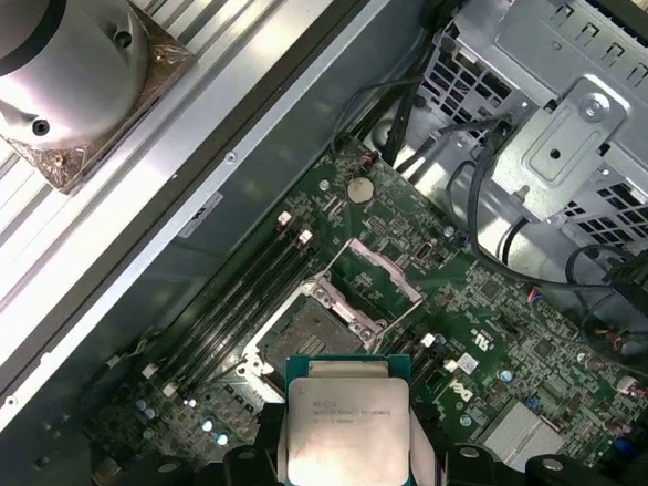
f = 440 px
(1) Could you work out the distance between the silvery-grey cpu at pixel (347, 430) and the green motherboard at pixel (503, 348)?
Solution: 8.4 inches
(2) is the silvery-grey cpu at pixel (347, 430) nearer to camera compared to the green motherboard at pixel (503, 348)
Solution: yep
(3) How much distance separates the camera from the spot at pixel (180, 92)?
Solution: 14.7 inches
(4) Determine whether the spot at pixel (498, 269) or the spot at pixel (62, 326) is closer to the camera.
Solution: the spot at pixel (62, 326)
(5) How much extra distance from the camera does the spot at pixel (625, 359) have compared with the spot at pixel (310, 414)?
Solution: 6.7 inches
